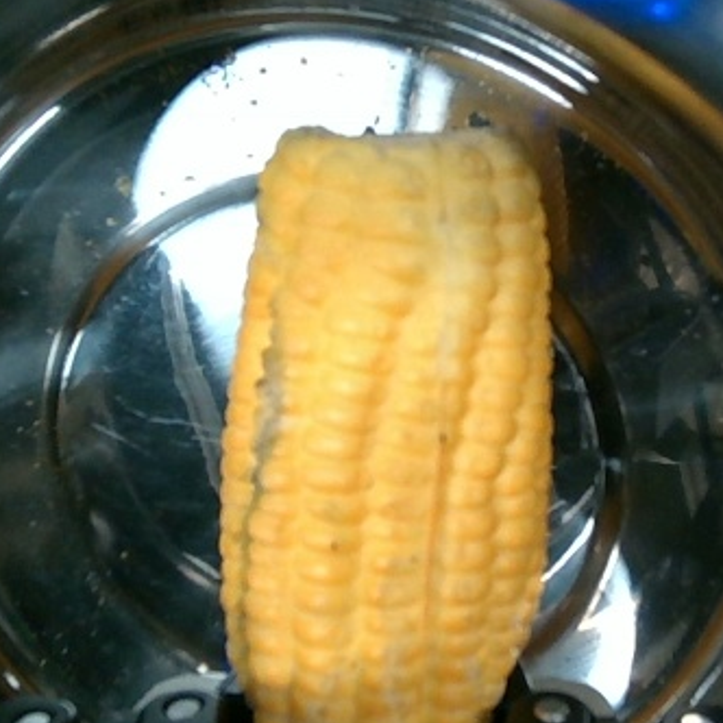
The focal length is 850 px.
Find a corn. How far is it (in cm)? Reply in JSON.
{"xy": [390, 412], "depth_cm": 10.6}
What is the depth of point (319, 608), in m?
0.110
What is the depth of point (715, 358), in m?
0.160
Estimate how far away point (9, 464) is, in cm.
18.5
